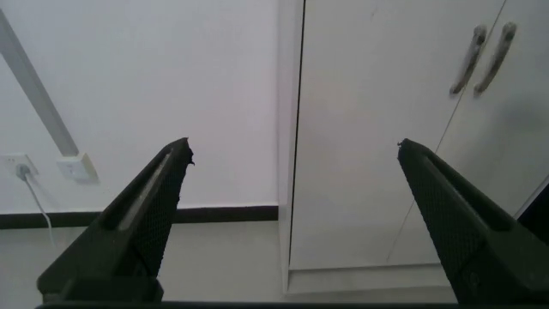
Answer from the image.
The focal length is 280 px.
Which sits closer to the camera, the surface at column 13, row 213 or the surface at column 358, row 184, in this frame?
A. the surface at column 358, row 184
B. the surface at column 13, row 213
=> A
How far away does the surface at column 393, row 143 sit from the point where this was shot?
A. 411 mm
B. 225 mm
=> A
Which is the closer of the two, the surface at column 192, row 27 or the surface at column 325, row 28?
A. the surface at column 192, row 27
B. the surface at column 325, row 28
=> B
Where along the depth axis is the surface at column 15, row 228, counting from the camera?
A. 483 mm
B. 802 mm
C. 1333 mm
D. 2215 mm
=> B
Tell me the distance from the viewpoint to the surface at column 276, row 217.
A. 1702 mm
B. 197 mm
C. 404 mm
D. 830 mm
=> D
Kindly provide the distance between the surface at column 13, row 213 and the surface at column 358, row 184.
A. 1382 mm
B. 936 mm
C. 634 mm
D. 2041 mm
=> B
